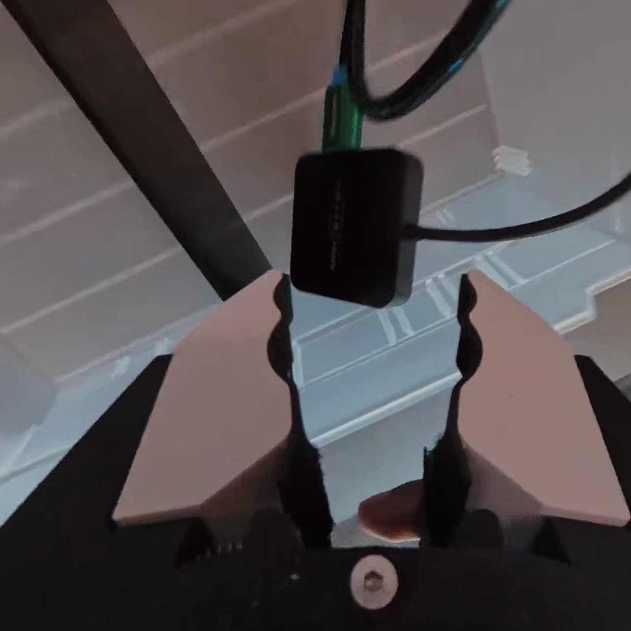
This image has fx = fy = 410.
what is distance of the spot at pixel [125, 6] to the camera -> Looking through the camera, the spot at pixel [125, 6] is about 159 millimetres away.
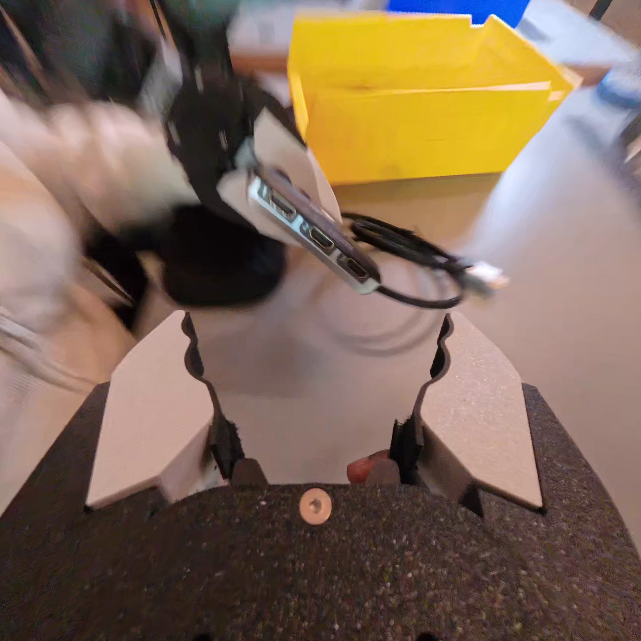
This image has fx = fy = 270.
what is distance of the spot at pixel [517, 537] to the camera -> Looking through the camera, the spot at pixel [517, 537] is about 50 millimetres away.
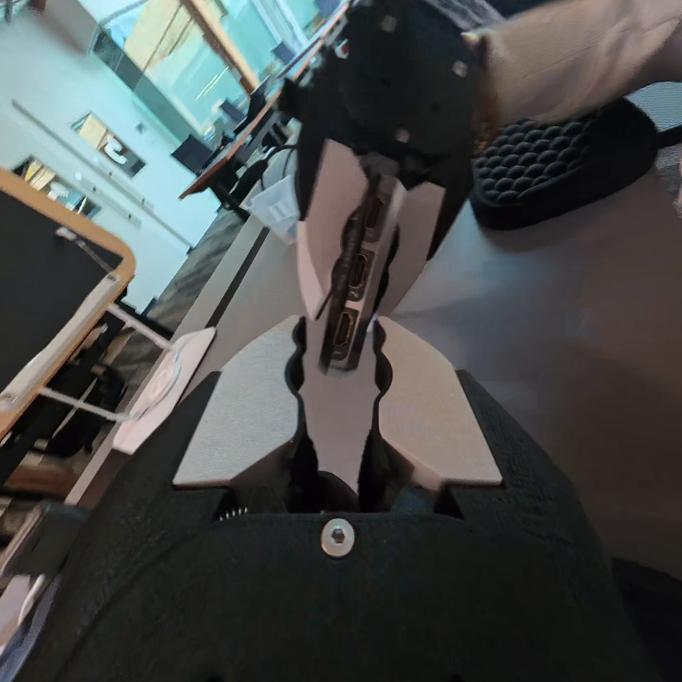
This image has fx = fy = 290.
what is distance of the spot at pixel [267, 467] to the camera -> Looking through the camera, the spot at pixel [267, 467] is about 66 millimetres away.
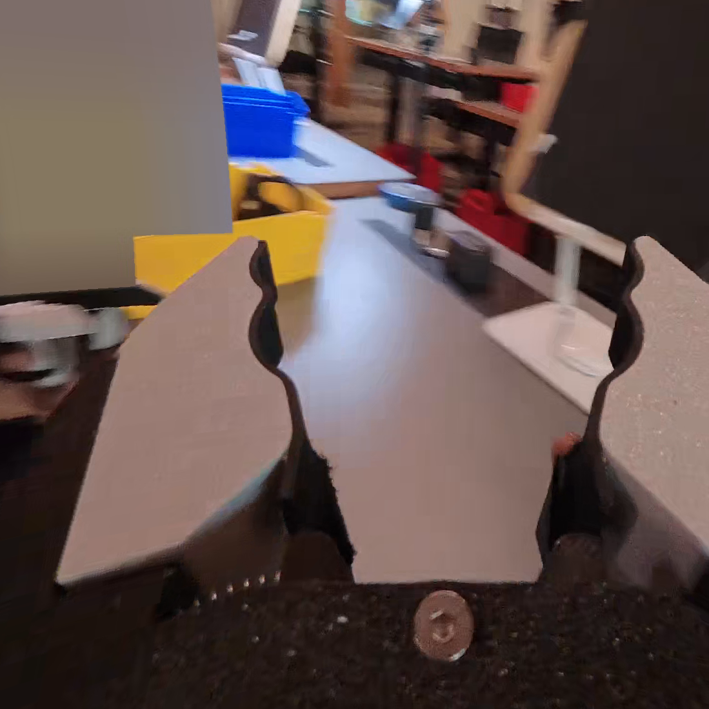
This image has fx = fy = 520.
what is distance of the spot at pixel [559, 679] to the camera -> Looking through the camera, the spot at pixel [559, 679] is about 50 millimetres away.
